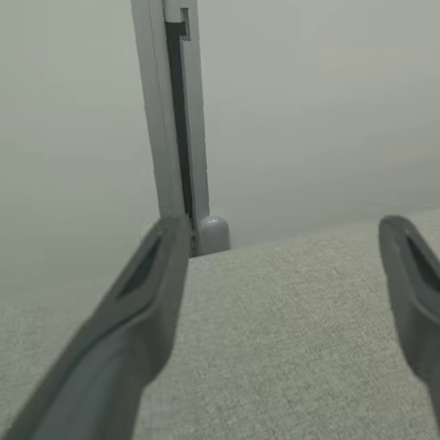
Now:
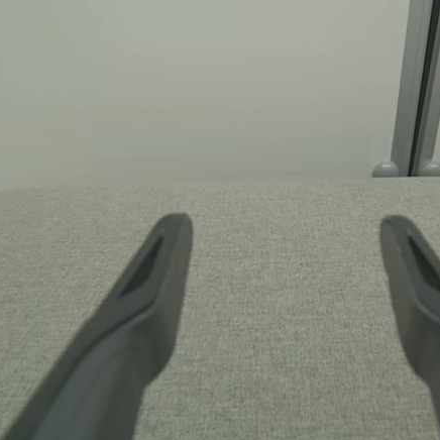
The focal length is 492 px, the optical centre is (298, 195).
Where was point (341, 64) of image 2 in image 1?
[67, 123]
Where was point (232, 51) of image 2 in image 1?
out of view
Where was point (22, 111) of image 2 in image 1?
out of view
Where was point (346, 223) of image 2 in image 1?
out of view
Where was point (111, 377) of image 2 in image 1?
on the gripper
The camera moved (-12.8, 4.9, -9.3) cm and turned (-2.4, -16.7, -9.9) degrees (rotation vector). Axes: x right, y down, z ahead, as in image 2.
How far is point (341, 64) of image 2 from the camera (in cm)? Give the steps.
In image 1: (67, 123)
Lens distortion: small
With the camera's turn undone = (67, 123) rotated by (2.4, 16.7, 9.9) degrees = (239, 84)
Shift in x = 239 - 341 = -102 px
Pixels from centre = 239 - 298 = -59 px
Depth = (focal length * move right - pixels from centre * move ahead) / shift = (492 * (-12.8) - (-59) * (-9.3)) / (-102) = (-6297.6 - 548.7) / (-102) = -6846.3 / (-102) = 67.1 cm
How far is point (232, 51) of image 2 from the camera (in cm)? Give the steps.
In image 1: out of view, so can't triangulate
Depth ≈ 65.7 cm
